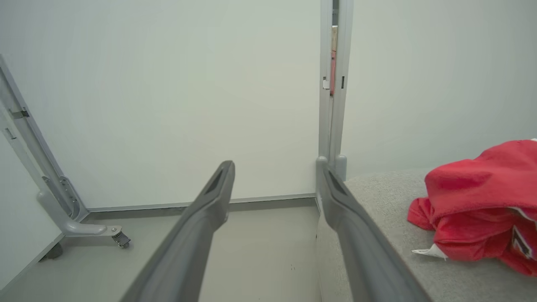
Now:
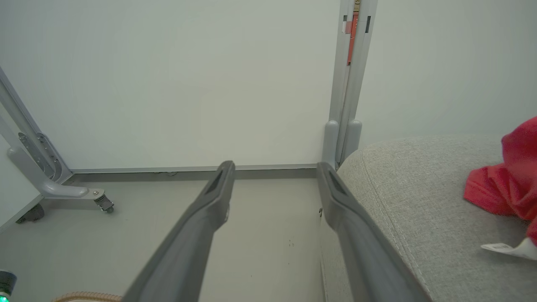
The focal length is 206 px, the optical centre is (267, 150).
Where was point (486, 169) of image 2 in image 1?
[418, 200]
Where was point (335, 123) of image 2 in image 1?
[325, 158]
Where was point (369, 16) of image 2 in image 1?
[343, 76]
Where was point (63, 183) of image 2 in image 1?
[81, 221]
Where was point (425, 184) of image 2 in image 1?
[383, 211]
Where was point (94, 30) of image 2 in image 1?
[122, 92]
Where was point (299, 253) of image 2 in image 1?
[300, 276]
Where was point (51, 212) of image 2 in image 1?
[69, 250]
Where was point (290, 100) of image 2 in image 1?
[285, 141]
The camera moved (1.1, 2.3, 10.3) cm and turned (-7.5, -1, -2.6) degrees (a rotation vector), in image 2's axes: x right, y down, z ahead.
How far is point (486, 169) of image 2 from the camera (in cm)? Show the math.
Same point in image 1: (418, 200)
Lens distortion: too large to triangulate
Estimated depth ~ 18.0 cm
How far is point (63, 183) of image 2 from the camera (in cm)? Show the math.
Same point in image 1: (81, 221)
Lens distortion: too large to triangulate
Estimated depth ~ 73.2 cm
